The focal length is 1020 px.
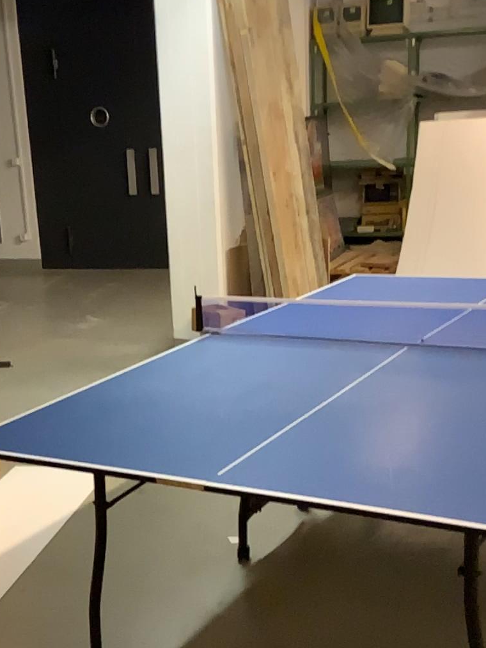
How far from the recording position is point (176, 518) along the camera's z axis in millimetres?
3924

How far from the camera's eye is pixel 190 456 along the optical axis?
7.58ft

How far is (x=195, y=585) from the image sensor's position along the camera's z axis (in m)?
3.37

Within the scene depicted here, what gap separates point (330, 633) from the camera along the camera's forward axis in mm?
2997

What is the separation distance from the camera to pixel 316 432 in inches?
97.4

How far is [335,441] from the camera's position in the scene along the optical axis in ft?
7.87

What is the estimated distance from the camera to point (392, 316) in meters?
3.55

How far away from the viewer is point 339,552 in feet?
11.7

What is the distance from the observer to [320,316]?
3670 millimetres
